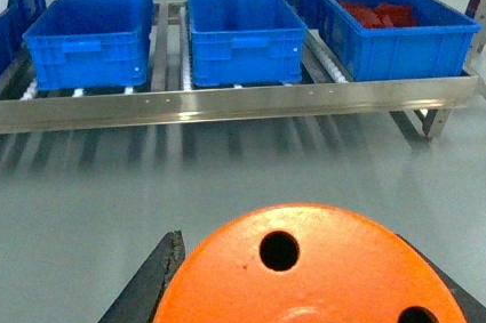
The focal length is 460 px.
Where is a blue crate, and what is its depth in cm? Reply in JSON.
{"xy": [430, 50], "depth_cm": 131.0}
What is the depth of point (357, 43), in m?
1.307
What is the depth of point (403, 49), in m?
1.299
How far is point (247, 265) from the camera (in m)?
0.067
